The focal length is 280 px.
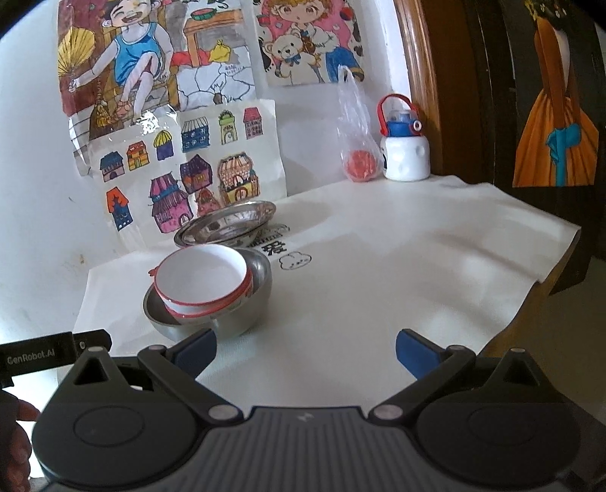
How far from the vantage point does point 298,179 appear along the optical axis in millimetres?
587

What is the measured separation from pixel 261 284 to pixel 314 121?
1.516 ft

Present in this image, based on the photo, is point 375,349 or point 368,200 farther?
point 368,200

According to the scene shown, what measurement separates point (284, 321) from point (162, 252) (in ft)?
0.994

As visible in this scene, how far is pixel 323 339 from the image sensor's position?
0.231m

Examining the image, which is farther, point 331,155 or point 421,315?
point 331,155

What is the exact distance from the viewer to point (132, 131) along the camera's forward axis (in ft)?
1.277

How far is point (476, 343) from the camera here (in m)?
0.190

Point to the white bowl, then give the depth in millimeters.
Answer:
(201, 278), 244 millimeters

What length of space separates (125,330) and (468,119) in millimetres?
841

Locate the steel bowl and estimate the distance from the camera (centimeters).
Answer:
[242, 314], 21.6 centimeters

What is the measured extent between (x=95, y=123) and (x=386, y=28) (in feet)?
2.269

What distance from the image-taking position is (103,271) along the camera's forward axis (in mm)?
414

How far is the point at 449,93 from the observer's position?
0.516 metres

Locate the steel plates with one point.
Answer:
(227,227)

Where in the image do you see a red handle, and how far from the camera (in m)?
(382,117), 0.517 m

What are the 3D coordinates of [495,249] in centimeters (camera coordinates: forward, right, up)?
(29.4, 23.8, 1.7)

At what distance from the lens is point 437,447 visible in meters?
0.041

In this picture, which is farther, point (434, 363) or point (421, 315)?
point (421, 315)

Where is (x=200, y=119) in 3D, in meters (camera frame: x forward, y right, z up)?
(0.444, -0.194, 0.266)

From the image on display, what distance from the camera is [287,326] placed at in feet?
0.827
